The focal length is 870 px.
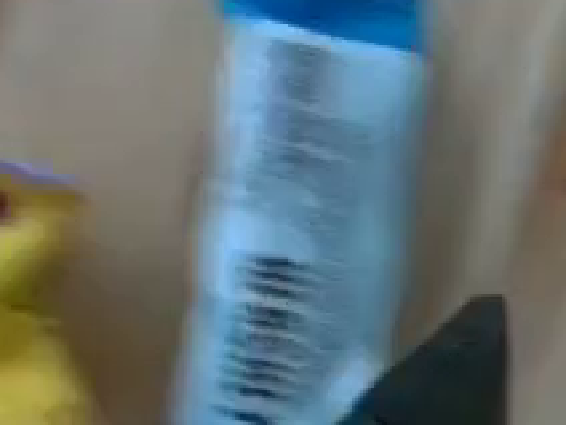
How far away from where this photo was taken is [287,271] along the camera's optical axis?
13.6 cm

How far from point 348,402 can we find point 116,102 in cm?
6.1

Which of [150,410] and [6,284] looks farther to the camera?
[150,410]

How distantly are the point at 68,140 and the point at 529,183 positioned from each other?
77 millimetres

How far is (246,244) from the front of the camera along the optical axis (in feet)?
0.446

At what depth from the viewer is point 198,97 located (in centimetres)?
15.0

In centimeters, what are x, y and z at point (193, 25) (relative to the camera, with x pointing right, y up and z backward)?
(-1.4, 3.1, -15.0)

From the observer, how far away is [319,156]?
13.6cm

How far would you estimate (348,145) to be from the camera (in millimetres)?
136

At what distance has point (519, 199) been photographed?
15.0cm

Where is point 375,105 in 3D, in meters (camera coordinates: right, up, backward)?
(0.015, 0.017, -0.136)

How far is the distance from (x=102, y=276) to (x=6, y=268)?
2.3 cm

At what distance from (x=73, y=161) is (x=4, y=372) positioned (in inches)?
1.44

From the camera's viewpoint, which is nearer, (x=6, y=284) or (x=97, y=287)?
(x=6, y=284)

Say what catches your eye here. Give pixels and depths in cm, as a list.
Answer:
- blue-and-white bar (303, 212): 13.6 cm

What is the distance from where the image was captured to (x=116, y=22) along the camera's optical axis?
5.90 inches

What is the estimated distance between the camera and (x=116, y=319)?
0.494 ft

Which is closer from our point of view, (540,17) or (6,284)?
(6,284)
